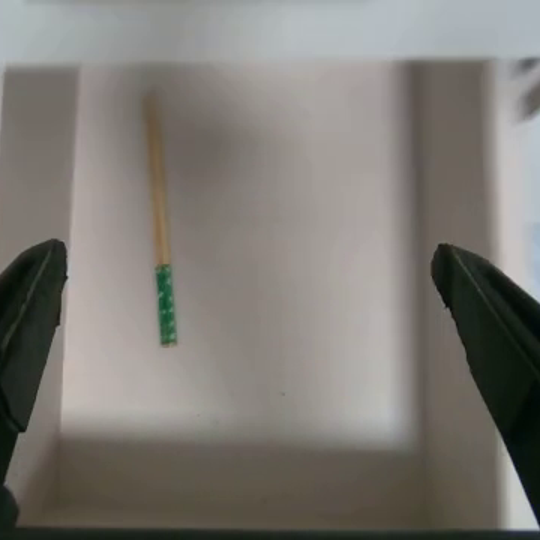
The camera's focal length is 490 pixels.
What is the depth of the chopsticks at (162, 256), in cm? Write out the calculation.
Actual size ~ 23.8 cm
Edges: (150, 93), (169, 346)
Apparent size = sqrt((169 - 150)**2 + (346 - 93)**2) = 254 px
Depth = focal length * actual size / apparent size = 490 * 23.8 / 254 = 45.9 cm
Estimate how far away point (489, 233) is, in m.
0.307
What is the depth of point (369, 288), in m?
0.431
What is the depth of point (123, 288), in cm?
44.6
